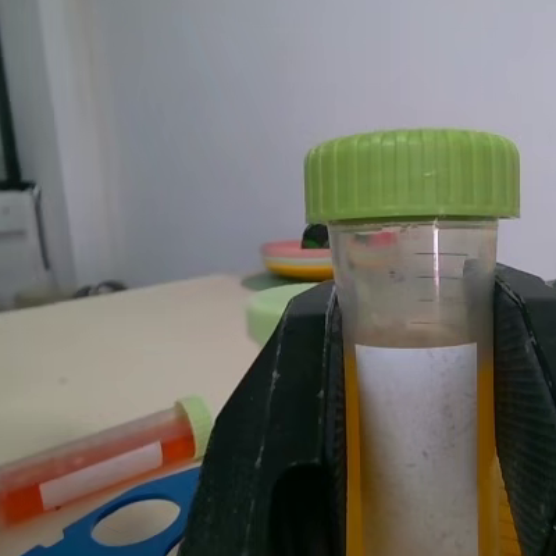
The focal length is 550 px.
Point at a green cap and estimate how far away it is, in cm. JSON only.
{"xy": [401, 173], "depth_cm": 7.2}
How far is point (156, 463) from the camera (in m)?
0.284
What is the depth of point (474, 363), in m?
0.081
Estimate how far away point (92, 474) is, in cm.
26.6
